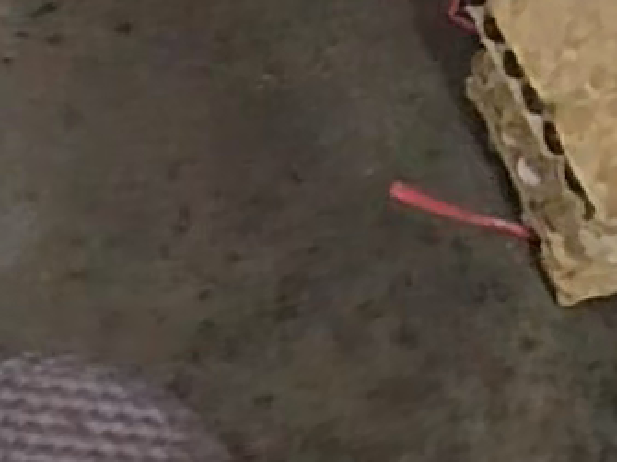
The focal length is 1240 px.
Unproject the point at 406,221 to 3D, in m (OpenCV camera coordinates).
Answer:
(0.105, -0.010, 1.342)

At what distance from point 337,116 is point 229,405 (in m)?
0.352

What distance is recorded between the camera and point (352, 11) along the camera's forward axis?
146.0 cm

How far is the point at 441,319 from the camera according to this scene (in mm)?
1311

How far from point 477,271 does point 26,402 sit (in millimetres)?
642

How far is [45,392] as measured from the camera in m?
0.805

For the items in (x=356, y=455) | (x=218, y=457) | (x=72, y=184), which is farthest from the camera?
(x=72, y=184)

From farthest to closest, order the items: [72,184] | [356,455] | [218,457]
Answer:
[72,184]
[356,455]
[218,457]

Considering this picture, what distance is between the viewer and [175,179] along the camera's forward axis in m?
1.400

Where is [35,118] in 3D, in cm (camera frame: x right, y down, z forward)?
(-31.5, -12.9, 142.0)

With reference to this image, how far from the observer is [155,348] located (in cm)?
129.9

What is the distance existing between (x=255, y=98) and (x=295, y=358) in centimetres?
32.1

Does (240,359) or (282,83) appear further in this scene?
(282,83)

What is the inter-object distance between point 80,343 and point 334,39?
456mm

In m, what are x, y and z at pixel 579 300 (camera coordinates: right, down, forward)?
(0.281, 0.072, 1.303)

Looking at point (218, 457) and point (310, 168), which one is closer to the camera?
point (218, 457)

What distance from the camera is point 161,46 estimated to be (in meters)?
1.472

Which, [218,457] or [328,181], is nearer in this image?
[218,457]

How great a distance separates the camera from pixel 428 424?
1281 millimetres

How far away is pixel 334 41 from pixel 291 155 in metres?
0.152

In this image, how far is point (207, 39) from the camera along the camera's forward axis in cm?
147.4

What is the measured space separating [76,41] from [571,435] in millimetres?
718

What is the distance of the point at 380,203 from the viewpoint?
1.349m
